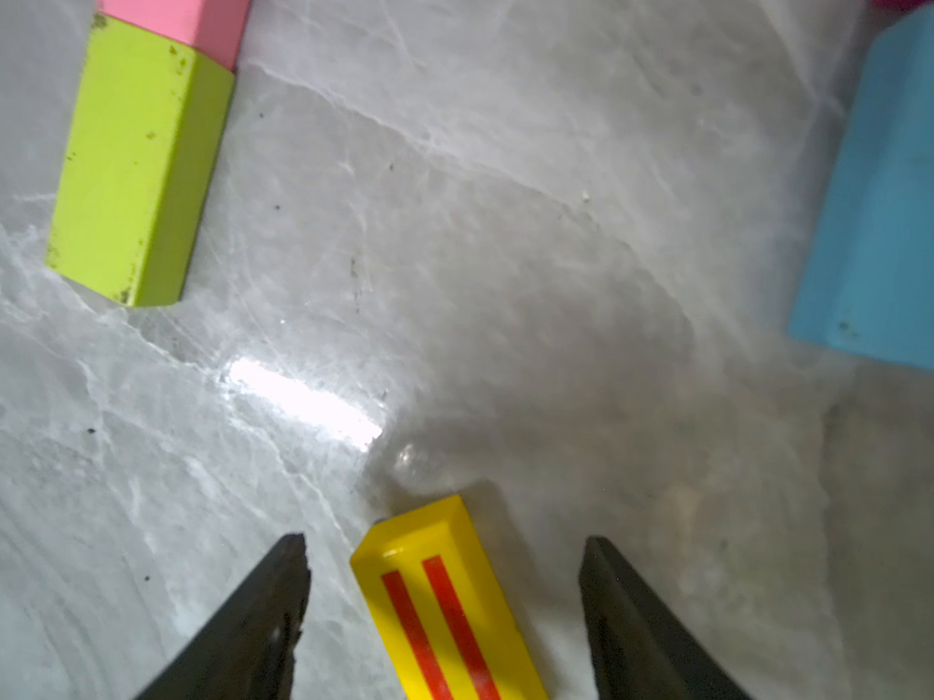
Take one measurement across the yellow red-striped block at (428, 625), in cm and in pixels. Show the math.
True size ≈ 3.1 cm
Edge pixels: (385, 645), (502, 594)
Size in pixels = √((502 − 385)² + (645 − 594)²) = 128 px
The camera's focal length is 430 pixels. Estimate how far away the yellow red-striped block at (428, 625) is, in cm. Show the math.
Depth = focal length × true size ÷ size in pixels = 430 × 3.1 ÷ 128 = 10.4 cm
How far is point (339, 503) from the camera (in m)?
0.119
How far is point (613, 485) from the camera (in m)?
0.104
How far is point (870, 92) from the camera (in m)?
0.081
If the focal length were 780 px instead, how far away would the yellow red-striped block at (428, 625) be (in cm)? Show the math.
Depth = focal length × true size ÷ size in pixels = 780 × 3.1 ÷ 128 = 18.9 cm
